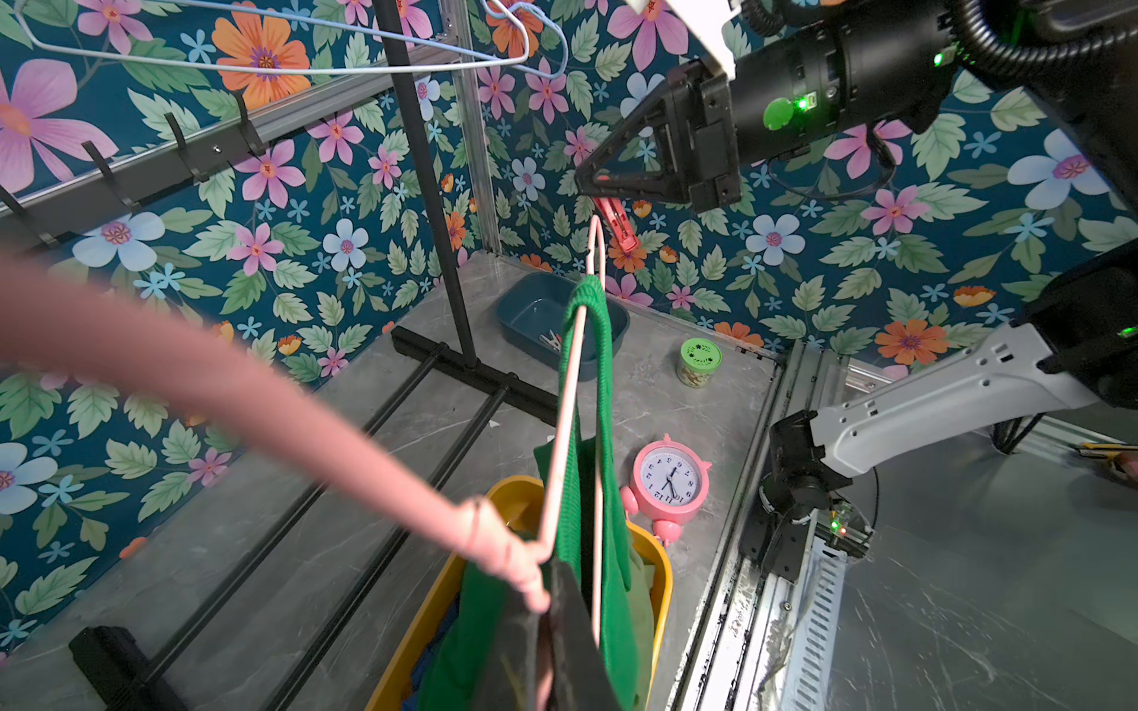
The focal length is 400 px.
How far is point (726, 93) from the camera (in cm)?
22.0
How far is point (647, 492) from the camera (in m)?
0.558
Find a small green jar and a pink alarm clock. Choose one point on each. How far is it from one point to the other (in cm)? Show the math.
Small green jar: at (701, 356), depth ≈ 68.8 cm
Pink alarm clock: at (670, 487), depth ≈ 57.7 cm
Gap in the image plane ≈ 19.9 cm
Depth gap = 68.8 − 57.7 = 11.1 cm
Straight-line distance = √(gap in the image plane² + depth gap²) = √(19.9² + 11.1²) = 22.8 cm
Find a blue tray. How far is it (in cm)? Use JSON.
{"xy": [531, 307], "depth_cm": 85.8}
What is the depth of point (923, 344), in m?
0.638
